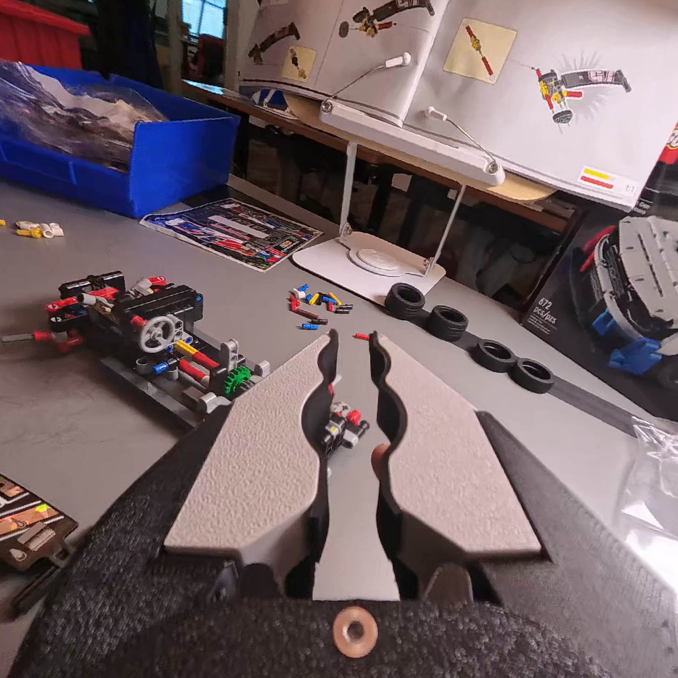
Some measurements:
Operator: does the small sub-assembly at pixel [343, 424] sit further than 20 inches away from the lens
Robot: no
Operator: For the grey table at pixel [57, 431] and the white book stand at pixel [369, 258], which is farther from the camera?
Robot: the white book stand
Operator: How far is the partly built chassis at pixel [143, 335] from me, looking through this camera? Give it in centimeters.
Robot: about 21.8 centimeters
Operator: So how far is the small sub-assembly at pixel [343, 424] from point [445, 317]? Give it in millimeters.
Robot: about 243 millimeters
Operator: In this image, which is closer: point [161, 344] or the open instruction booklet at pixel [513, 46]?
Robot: point [161, 344]
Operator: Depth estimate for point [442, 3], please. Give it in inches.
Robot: about 15.7 inches
